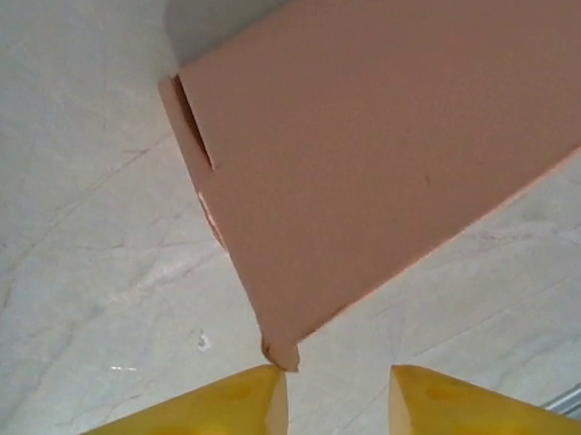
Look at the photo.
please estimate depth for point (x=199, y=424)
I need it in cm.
7.2 cm
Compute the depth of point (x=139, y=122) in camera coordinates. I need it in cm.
19.4 cm
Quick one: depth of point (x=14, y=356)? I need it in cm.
22.1 cm
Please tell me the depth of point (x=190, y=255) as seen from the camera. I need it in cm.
22.2 cm
